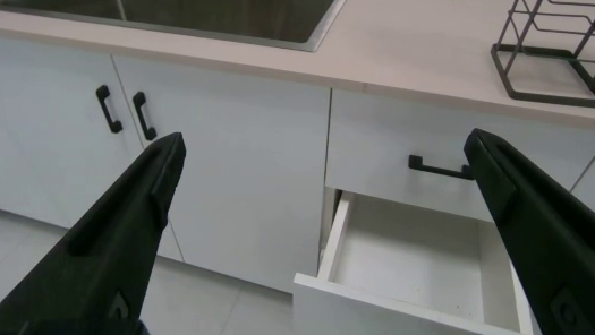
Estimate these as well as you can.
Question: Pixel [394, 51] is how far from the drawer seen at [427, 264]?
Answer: 43.8 cm.

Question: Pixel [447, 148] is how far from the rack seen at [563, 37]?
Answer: 33.8 cm.

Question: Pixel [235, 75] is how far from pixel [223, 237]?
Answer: 43.9 cm.

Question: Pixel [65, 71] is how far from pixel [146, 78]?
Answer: 17.6 cm.

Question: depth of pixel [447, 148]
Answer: 56.5 cm.

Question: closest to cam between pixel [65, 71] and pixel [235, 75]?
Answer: Pixel [235, 75].

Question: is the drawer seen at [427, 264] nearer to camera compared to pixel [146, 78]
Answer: No.

